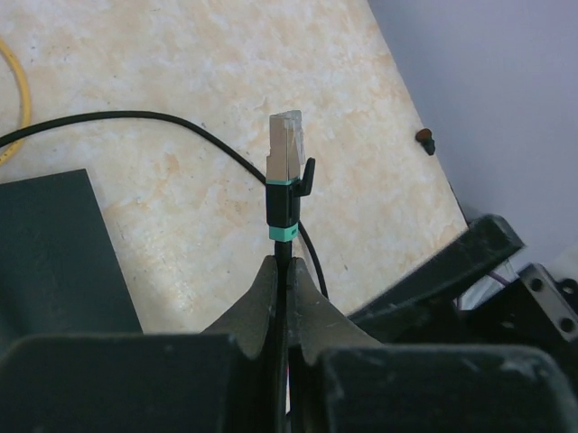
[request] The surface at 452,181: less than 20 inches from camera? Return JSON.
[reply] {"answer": false}
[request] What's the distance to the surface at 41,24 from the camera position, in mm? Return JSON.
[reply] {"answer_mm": 335}
